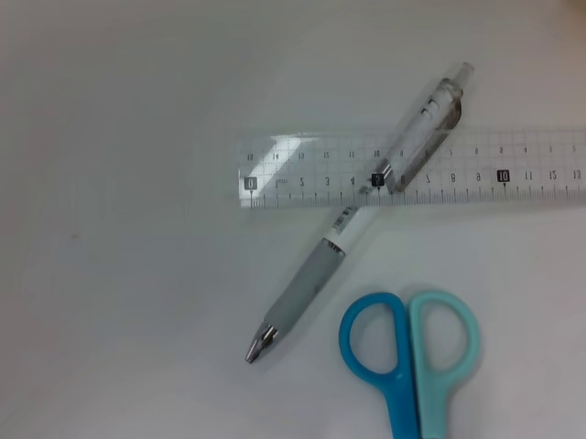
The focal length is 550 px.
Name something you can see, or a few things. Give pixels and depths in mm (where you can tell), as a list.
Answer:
- grey-gripped pen [356,215]: 223 mm
- clear ruler [411,170]

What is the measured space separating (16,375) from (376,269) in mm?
150

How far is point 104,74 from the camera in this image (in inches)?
9.76

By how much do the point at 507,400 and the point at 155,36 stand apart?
0.694 ft

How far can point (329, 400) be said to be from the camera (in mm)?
214

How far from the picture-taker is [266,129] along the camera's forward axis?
23.8 cm

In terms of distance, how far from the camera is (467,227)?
8.86 inches

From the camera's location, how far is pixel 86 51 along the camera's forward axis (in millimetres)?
251

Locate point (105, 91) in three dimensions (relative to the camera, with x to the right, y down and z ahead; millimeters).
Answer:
(-85, -57, 246)

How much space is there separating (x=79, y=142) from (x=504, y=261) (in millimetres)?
185

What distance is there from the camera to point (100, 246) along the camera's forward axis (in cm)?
23.1

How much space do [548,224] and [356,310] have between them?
84mm

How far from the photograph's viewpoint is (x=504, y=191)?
218 millimetres

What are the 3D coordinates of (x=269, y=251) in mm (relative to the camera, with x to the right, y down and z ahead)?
(-12, 13, 227)

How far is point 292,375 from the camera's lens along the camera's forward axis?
0.216m
